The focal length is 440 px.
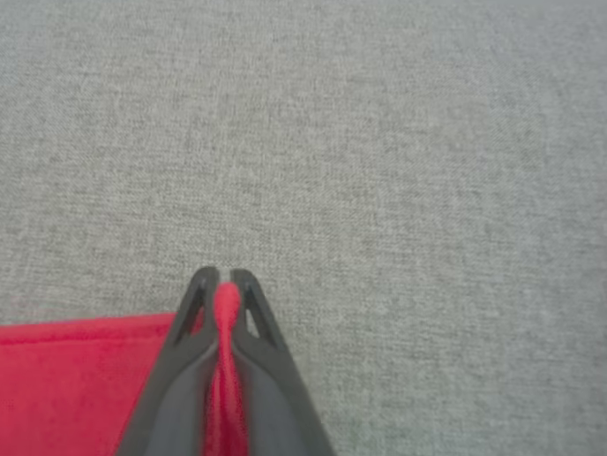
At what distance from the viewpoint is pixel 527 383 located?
12.4 centimetres

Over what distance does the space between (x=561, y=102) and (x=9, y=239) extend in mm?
197

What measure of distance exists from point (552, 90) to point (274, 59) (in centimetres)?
10.4

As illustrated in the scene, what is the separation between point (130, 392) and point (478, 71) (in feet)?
0.551

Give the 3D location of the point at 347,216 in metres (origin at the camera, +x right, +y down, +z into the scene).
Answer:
(0.013, -0.003, 0.138)

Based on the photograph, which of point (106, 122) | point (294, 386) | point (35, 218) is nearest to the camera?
point (294, 386)

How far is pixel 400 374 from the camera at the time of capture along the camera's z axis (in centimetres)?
11.8

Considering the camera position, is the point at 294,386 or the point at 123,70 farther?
the point at 123,70

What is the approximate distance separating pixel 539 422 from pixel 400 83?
117 millimetres

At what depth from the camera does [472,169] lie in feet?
0.512

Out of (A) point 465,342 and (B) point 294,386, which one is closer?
(B) point 294,386

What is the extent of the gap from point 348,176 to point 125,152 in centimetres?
7.2

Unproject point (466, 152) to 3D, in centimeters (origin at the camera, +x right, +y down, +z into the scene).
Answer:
(5.3, -2.5, 16.0)

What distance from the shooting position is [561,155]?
0.546 ft

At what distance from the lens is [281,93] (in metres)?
0.159

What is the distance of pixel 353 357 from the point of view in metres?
0.118

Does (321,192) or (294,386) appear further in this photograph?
(321,192)

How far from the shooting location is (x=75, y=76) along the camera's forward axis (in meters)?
0.148

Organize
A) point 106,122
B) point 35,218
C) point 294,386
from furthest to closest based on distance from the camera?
point 106,122 → point 35,218 → point 294,386

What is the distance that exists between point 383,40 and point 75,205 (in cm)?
13.5

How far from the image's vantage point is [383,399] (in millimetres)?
114

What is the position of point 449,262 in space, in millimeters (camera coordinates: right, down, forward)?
(41, 10, 137)

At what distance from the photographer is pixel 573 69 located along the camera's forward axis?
0.638 feet
